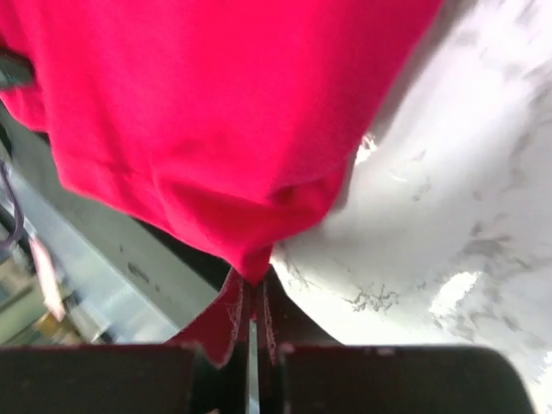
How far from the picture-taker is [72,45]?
0.14 meters

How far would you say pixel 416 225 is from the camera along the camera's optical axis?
0.322 ft

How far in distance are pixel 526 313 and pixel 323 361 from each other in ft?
0.27

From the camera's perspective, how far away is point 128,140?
0.15 metres

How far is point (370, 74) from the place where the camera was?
0.257ft

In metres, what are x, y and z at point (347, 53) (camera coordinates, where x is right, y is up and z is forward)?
(0.014, 0.030, 0.077)

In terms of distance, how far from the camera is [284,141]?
0.10 m

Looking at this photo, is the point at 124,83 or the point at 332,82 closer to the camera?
the point at 332,82

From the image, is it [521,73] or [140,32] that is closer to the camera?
[521,73]

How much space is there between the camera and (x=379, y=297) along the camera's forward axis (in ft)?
0.41

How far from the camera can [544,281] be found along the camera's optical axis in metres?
0.08

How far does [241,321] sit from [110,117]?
106 mm

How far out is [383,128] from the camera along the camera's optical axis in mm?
88

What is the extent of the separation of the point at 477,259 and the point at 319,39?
2.39 inches

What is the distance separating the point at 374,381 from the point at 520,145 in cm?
5.9

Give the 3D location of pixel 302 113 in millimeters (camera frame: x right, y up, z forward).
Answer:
(6, 21, 90)

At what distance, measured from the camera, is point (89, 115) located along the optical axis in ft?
0.52

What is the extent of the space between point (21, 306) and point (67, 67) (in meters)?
3.78

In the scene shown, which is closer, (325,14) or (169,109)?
(325,14)

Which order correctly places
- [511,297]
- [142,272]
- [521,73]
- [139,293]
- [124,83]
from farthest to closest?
[139,293]
[142,272]
[124,83]
[511,297]
[521,73]

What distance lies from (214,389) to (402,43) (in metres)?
0.07

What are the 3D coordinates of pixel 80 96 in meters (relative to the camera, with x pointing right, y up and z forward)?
(-0.079, 0.045, 0.156)

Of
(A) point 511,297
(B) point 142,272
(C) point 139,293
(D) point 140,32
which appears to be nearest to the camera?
(A) point 511,297
